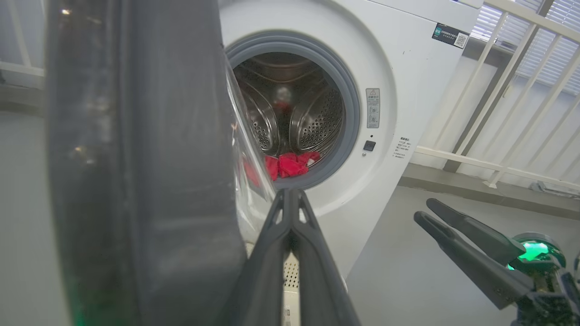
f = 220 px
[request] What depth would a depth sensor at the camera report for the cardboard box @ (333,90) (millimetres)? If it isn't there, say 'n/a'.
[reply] n/a
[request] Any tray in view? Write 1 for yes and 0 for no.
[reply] 0
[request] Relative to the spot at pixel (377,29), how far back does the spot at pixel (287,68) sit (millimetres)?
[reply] Approximately 353 mm
